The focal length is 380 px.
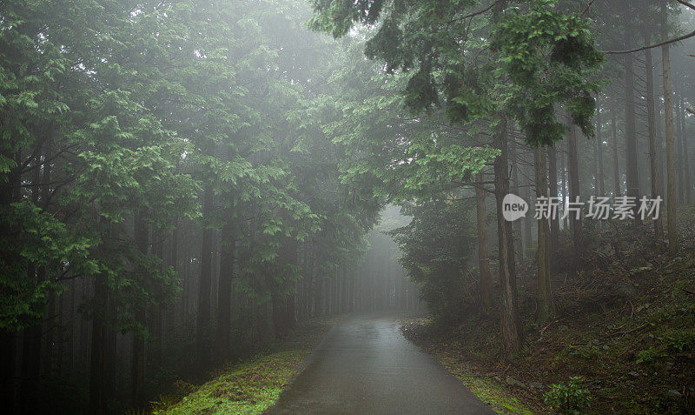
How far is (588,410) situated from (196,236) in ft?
61.3

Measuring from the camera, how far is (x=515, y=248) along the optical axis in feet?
67.6

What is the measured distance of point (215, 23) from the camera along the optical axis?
13961 mm

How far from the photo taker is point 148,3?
41.3ft

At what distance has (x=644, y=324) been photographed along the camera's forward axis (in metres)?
8.04

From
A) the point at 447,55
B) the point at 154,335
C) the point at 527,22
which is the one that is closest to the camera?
the point at 527,22

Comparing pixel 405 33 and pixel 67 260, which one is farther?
pixel 67 260

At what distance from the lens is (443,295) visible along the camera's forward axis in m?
15.9

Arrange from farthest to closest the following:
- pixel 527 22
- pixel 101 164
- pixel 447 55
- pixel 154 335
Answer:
pixel 154 335 > pixel 101 164 > pixel 447 55 > pixel 527 22

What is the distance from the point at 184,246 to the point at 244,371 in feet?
42.0

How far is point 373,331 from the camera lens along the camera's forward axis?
66.5 feet

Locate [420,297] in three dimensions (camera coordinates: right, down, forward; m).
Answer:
(3.20, 3.94, 16.72)

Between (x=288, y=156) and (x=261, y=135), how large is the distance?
399 centimetres

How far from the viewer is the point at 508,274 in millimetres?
10281

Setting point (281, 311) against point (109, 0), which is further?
point (281, 311)

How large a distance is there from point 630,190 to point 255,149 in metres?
15.2

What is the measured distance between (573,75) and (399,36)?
3.03 meters

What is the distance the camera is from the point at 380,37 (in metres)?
6.92

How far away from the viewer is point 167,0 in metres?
13.0

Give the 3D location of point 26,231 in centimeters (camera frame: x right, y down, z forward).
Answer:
(-699, 53, 834)

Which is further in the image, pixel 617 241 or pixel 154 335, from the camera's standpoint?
pixel 154 335

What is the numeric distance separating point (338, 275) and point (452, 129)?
3015 cm

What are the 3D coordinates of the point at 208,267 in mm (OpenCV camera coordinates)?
(-5735, 2481, 15859)
